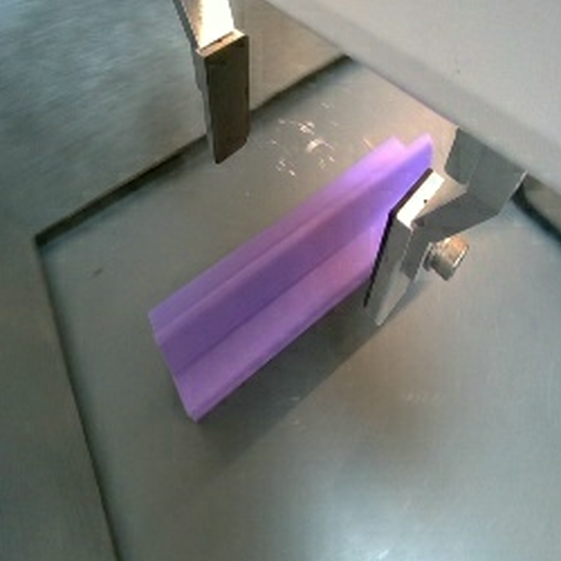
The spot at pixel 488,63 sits 57 millimetres from the camera.
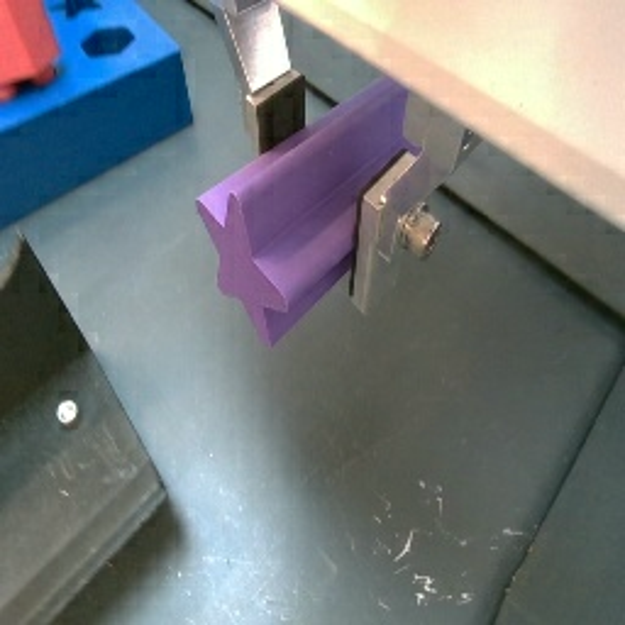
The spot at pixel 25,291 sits 180 millimetres from the camera.
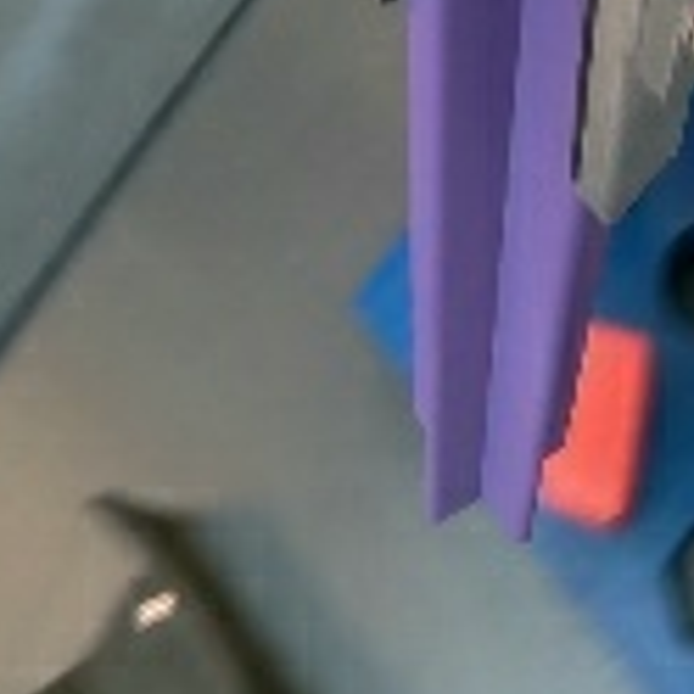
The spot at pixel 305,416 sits 484 millimetres from the camera.
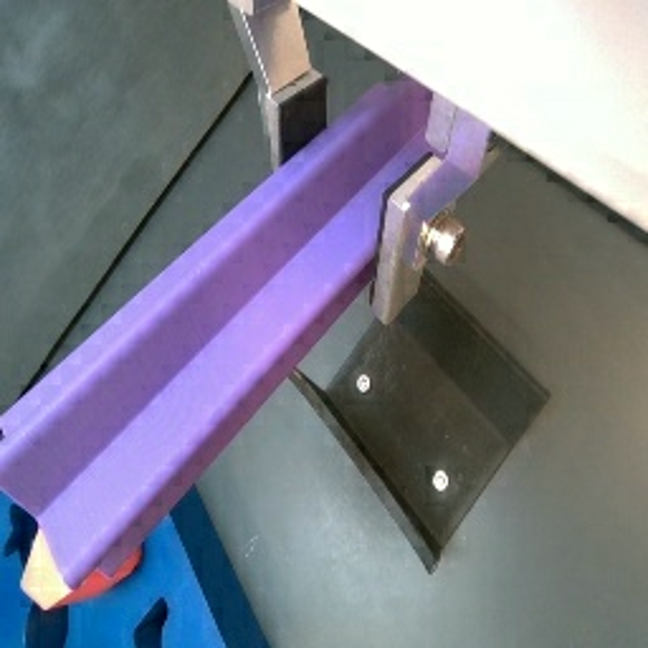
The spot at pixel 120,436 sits 115 millimetres from the camera.
